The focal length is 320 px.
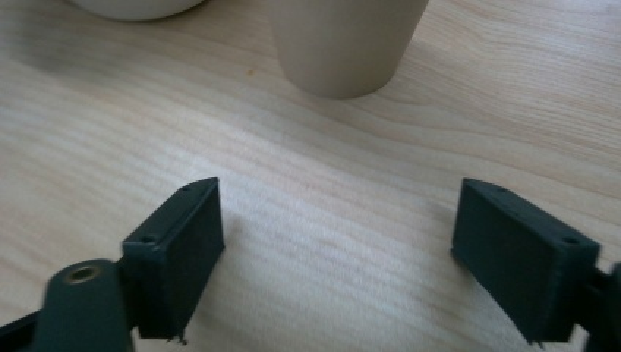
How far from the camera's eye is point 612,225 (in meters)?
0.11

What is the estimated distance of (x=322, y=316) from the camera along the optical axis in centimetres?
9.8

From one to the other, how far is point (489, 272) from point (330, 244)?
4.8 centimetres

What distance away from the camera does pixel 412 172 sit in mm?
118

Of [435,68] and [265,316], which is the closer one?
[265,316]

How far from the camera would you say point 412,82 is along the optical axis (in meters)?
0.14

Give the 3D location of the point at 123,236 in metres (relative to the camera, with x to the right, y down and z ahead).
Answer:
(-0.064, 0.021, 0.109)

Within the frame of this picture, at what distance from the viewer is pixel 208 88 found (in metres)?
0.14

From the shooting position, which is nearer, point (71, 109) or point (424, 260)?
point (424, 260)

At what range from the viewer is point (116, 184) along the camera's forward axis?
0.387 ft

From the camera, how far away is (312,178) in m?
0.12

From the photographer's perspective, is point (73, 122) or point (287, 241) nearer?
point (287, 241)

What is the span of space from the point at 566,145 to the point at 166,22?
7.23 inches

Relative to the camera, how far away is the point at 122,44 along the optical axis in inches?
5.86

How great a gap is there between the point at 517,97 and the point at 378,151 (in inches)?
2.59

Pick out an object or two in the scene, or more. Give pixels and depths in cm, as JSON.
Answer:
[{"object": "cup", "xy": [344, 44], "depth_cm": 10.3}]

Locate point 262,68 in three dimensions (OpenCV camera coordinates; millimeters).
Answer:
(-21, -48, 141)
